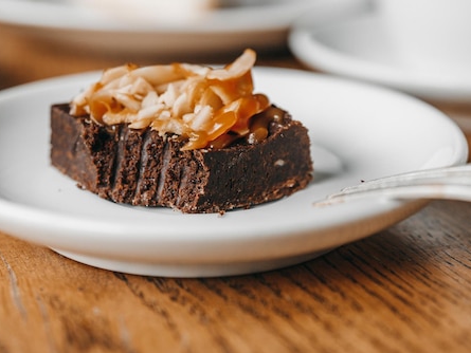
Physically, the caramel topping at column 182, row 100 is about 2 inches in length.
Lengthwise, the brownie at column 176, row 167 comes in at around 3 inches.
